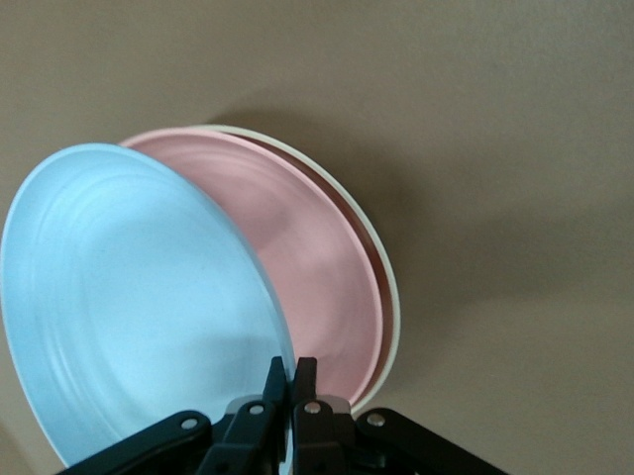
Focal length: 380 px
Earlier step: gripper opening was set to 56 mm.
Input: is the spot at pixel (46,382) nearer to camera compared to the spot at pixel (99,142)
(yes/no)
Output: yes
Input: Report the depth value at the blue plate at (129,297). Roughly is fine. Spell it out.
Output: two hundred ten millimetres
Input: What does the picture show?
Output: A black gripper is at the edge of a blue plate, with a pink plate and a pale-rimmed plate behind it on a plain beige-brown surface.
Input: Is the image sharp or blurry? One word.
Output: Blurry
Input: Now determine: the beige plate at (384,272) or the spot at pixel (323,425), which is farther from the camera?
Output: the beige plate at (384,272)
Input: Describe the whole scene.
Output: Three round plates overlap on a plain beige-brown surface, with a light blue one in front, a pink one behind it and a pale-rimmed one at the back. The black fingers of a gripper reach in from the bottom at the blue plate's edge. A soft shadow falls on the surface to the right of the plates.
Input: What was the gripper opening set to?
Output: 56 mm
